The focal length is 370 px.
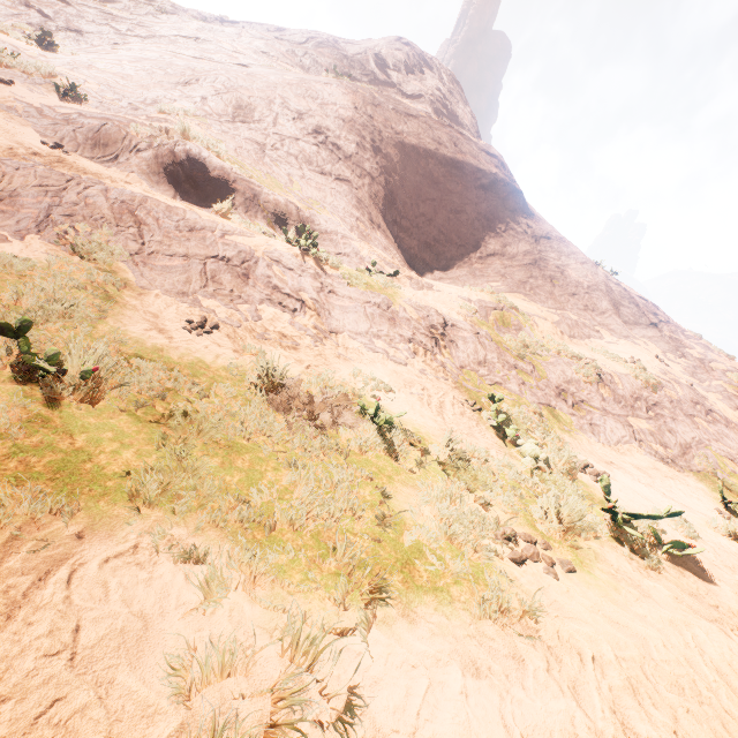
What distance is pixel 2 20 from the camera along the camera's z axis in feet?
51.8

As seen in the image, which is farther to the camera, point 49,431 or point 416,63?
point 416,63

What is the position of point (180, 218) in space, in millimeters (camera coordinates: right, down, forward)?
(-3317, -2648, 6492)

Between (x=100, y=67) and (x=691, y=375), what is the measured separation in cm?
2404

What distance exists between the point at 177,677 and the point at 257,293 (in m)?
5.54

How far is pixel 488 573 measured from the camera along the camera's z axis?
115 inches

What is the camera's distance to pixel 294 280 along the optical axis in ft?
22.6

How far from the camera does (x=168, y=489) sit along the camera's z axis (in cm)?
244

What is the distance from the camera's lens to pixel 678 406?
35.9ft

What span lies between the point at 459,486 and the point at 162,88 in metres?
15.6

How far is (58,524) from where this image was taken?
1964mm

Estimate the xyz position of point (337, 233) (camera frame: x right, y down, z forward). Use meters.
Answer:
(-0.89, -3.82, 10.41)

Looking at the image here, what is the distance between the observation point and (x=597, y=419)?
893 centimetres

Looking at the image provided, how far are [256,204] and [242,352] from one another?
18.9ft

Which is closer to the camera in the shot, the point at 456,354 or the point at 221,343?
the point at 221,343

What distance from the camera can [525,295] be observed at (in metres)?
14.5

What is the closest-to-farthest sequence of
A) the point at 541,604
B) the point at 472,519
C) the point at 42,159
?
the point at 541,604
the point at 472,519
the point at 42,159

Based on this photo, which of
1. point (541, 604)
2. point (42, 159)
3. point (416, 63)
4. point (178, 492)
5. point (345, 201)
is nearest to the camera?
point (178, 492)

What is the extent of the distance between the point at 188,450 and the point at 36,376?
4.68 feet

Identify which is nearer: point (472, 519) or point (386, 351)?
point (472, 519)

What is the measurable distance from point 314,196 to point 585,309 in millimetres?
11517

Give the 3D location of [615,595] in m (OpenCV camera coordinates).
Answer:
(2.19, 2.01, 3.28)

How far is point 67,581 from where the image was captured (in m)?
1.70
